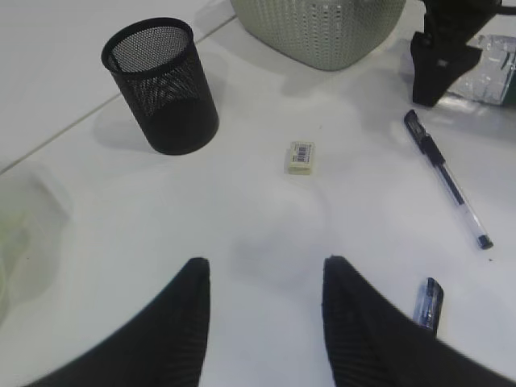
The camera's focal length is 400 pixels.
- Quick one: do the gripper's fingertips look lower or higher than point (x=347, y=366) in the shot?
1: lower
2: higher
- 2
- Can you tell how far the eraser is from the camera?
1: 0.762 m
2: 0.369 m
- 2
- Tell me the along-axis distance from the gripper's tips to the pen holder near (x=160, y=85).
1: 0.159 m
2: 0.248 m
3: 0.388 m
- 2
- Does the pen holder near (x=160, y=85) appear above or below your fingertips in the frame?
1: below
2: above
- 2
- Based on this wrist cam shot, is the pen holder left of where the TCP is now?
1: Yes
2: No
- 1
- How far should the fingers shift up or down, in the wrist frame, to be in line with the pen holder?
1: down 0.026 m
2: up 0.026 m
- 2
